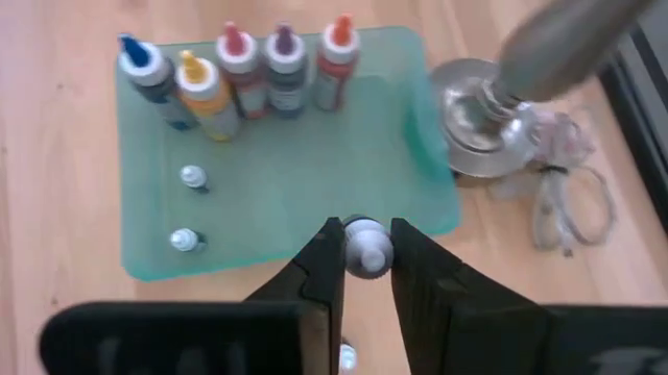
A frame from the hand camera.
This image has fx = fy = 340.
Q: which of the surface at column 84, row 167 and the small bottle at column 365, row 247 does the camera see from farther away
A: surface at column 84, row 167
Q: Does the camera see the surface at column 221, row 174 from a shorter distance than the surface at column 601, row 149? (Y/N)
A: Y
Q: From the small bottle at column 365, row 247, how far is the surface at column 221, row 174 (millimetres)? Digits only.
A: 251
Q: How much is the distance from the surface at column 301, row 136 to the surface at column 110, row 83 (millimetres)? Digits only.
A: 193
Q: Camera distance of the surface at column 301, row 136 (millimetres)? Digits only.
A: 337
